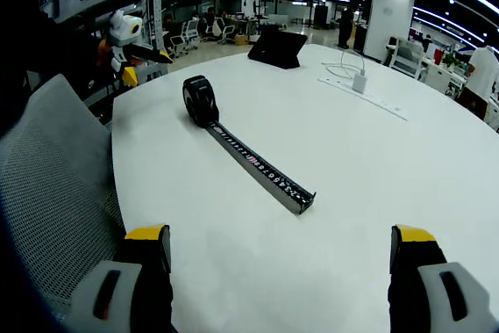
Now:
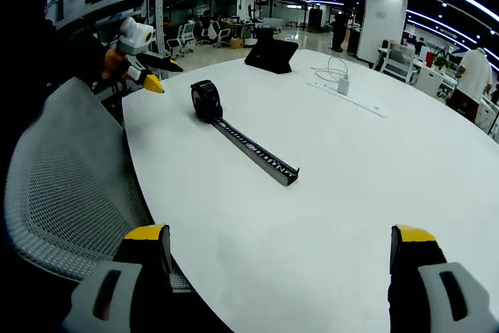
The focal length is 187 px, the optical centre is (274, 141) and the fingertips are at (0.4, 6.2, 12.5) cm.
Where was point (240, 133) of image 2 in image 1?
[238, 139]
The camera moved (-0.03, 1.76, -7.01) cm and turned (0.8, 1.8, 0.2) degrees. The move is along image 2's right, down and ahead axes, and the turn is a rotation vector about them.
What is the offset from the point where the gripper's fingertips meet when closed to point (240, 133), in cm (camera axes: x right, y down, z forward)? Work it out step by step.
In image 1: (238, 139)
Lens distortion: small
Without the rotation = (238, 139) rotated by (-0.8, -1.8, -0.2) degrees = (232, 142)
Disparity in y = 142 − 133 = 9 px, too small to triangulate
Depth by eye ≈ 36.4 cm
Right of the camera = (x − centre x) × depth ÷ focal length = (240 − 274) × 36.4 ÷ 187 = -6.6 cm
Down from the camera = (y − centre y) × depth ÷ focal length = (133 − 141) × 36.4 ÷ 187 = -1.6 cm
Offset = (right, down, depth) − fingertips = (-6.6, -1.6, 36.4) − (0.4, 6.2, 12.5) = (-7.0, -7.8, 23.9) cm
Between the fingers? no
